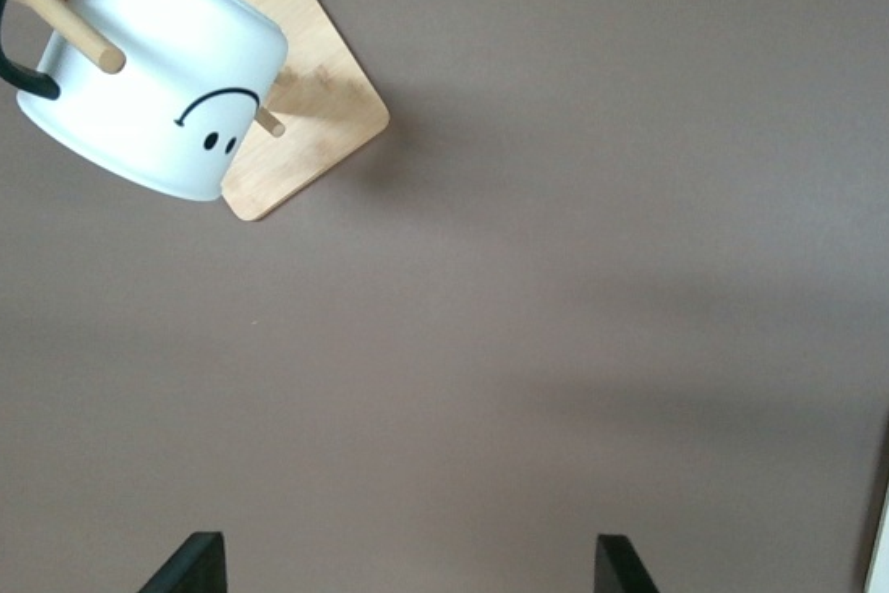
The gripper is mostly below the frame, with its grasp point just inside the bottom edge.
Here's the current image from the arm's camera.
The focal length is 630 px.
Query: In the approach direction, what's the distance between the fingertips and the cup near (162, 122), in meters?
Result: Close to 0.116 m.
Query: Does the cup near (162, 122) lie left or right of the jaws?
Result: The answer is left.
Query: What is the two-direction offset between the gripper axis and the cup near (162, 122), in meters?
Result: Move 0.114 m left and 0.142 m up.
